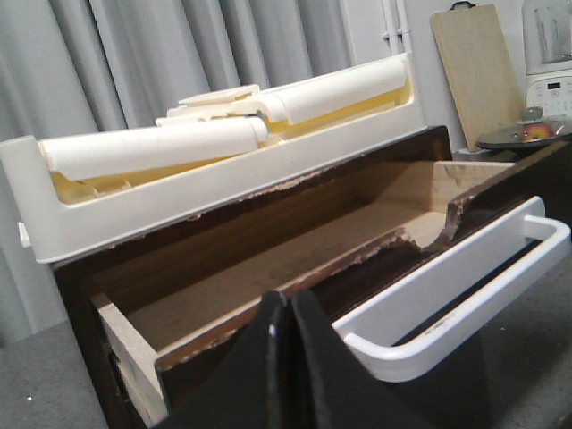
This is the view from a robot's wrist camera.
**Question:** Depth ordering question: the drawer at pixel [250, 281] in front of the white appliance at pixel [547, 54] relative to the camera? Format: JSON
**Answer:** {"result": true}

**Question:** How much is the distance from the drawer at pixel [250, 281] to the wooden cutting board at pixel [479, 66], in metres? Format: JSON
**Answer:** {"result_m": 1.118}

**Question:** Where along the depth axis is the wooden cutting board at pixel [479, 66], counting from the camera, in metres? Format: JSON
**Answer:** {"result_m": 1.231}

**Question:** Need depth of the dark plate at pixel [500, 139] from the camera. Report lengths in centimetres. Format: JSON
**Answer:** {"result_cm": 103.7}

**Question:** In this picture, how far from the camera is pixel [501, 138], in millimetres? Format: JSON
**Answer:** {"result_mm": 1052}

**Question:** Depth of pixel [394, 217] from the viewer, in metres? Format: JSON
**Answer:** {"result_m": 0.434}

